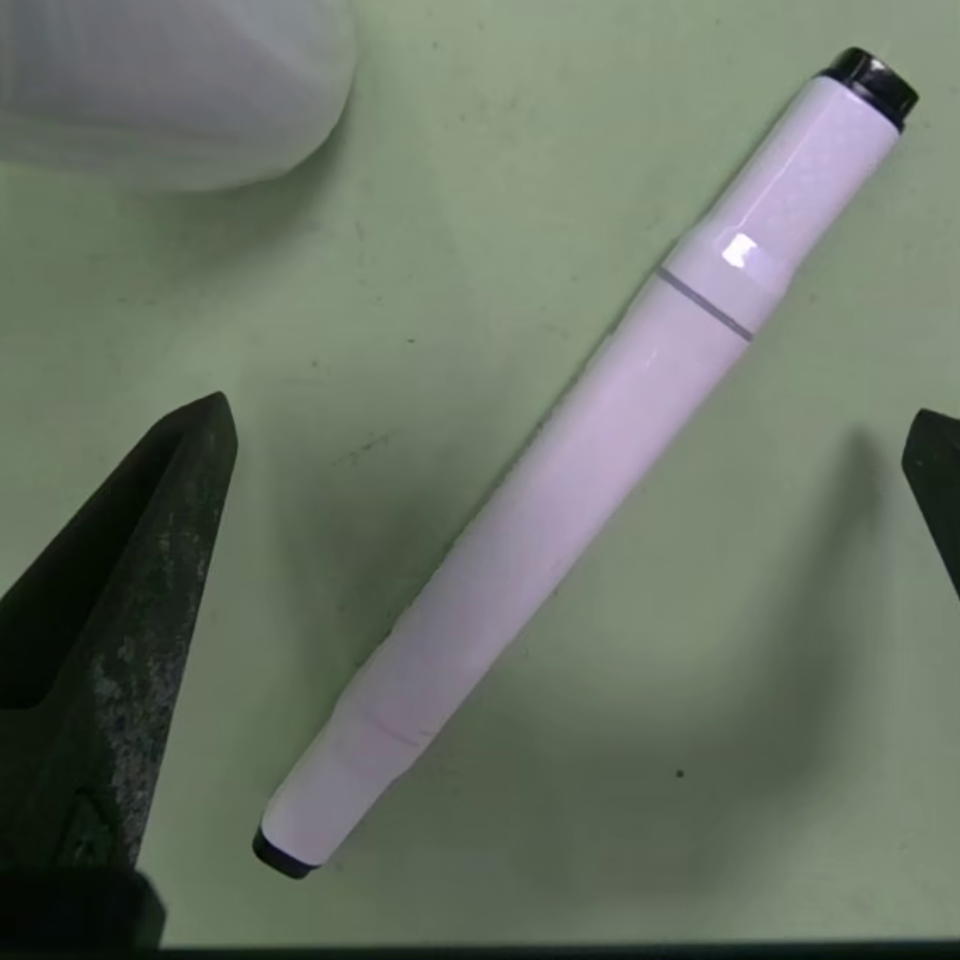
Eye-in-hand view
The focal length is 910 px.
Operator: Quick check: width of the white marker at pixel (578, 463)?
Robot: 16 millimetres
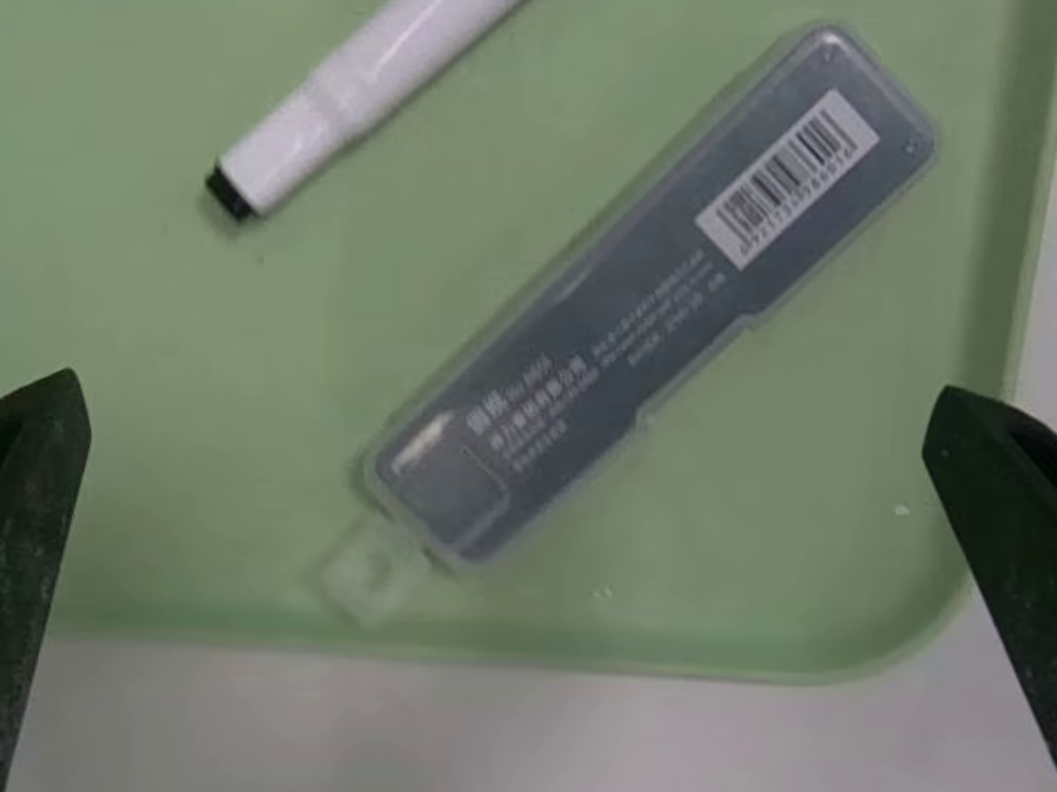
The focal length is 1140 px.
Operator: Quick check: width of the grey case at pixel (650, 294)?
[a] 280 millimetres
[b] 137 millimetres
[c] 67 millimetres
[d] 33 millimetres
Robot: [d] 33 millimetres
